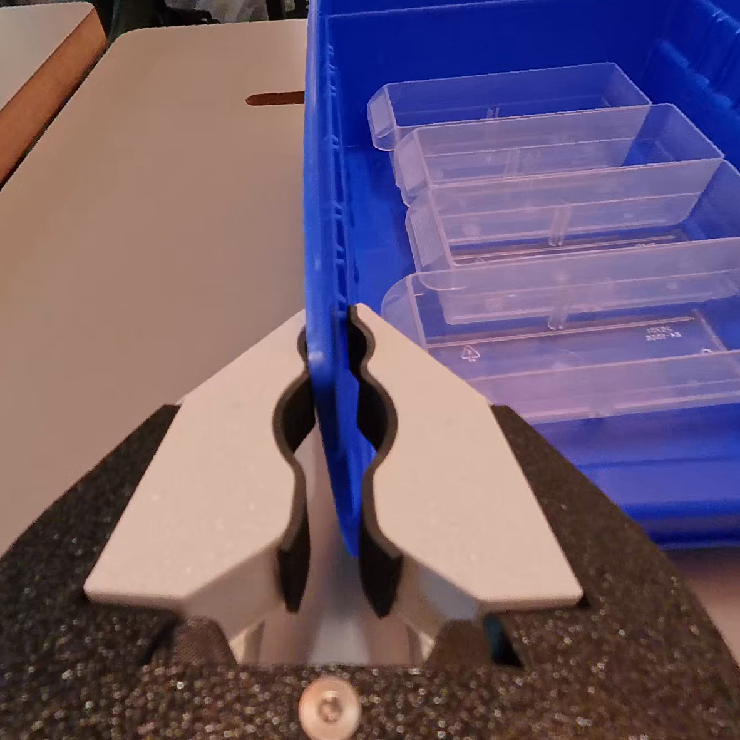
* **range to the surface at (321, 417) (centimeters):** 11.7
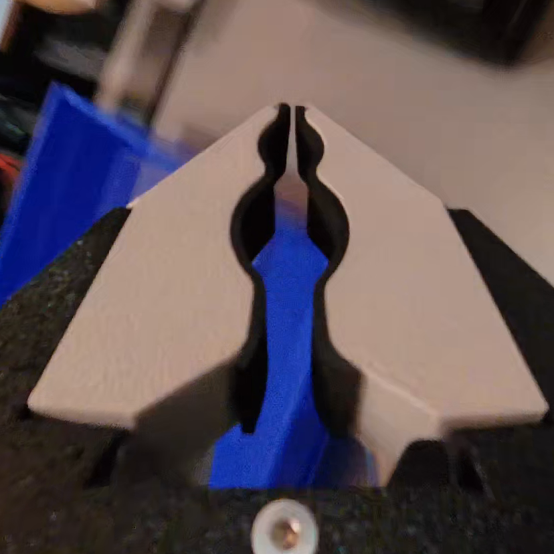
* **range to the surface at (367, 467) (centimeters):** 26.4
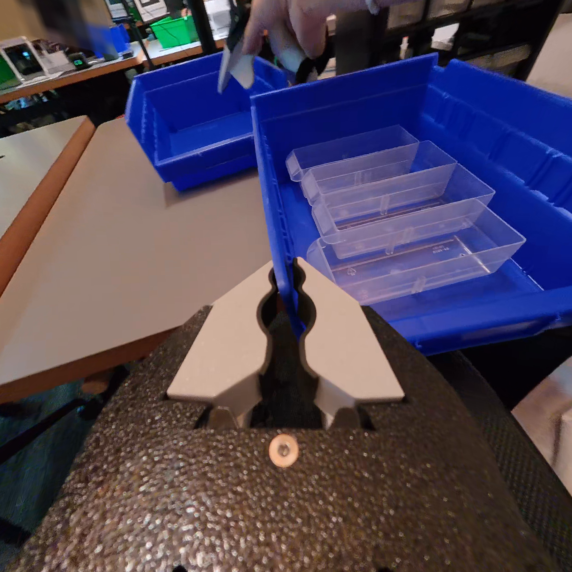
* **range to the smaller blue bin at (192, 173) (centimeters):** 34.9
